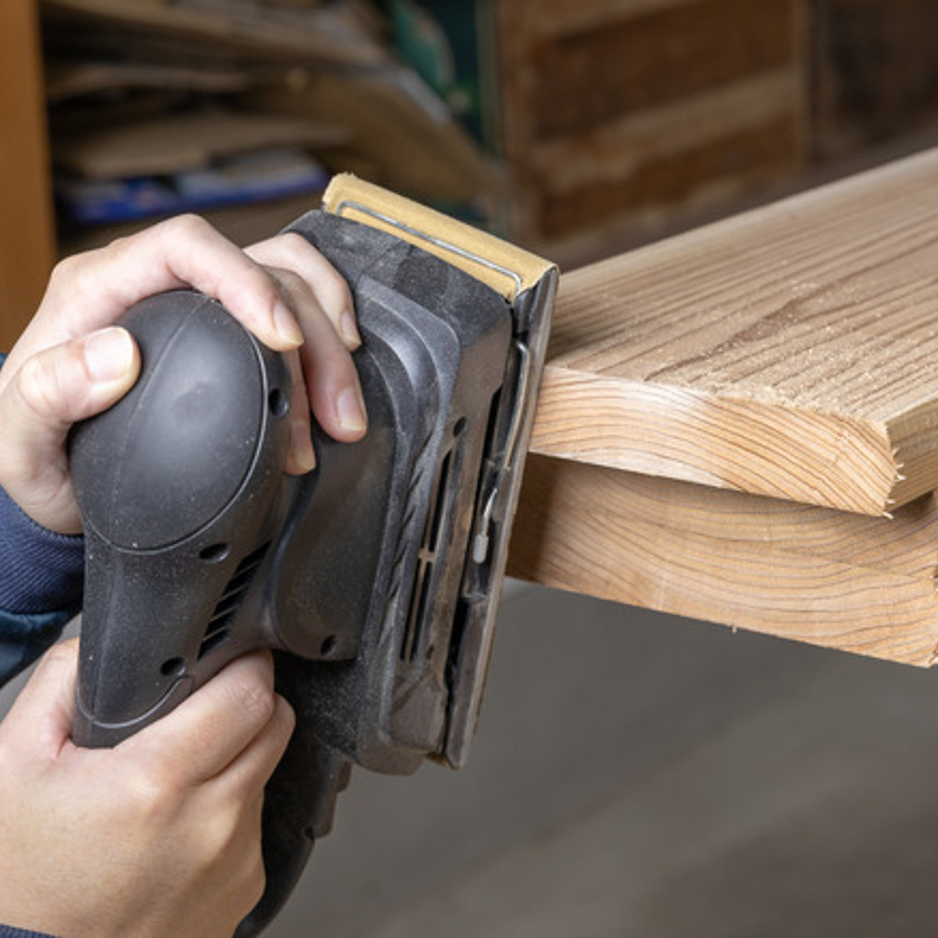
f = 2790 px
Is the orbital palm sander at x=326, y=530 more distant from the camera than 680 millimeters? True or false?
True.
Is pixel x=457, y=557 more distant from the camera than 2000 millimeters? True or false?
False.
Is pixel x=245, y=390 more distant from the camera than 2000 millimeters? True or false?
False.
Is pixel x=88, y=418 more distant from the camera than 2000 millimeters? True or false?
False.
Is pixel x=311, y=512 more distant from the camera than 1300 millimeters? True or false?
False.
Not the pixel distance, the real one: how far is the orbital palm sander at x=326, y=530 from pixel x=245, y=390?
About 7.1 centimeters.
